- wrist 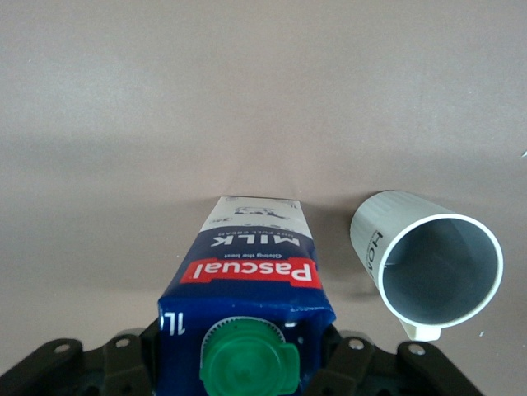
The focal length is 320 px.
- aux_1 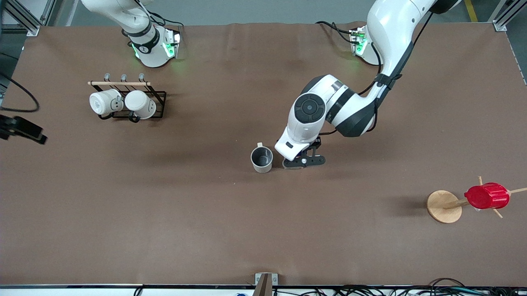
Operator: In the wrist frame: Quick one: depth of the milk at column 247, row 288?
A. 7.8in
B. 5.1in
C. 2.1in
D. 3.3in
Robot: B.
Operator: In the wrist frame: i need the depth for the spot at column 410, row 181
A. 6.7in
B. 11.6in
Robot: B.
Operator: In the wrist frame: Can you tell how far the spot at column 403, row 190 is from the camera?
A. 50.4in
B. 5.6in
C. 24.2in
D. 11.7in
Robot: D.
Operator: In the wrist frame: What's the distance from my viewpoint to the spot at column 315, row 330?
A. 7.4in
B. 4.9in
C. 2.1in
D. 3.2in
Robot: B.
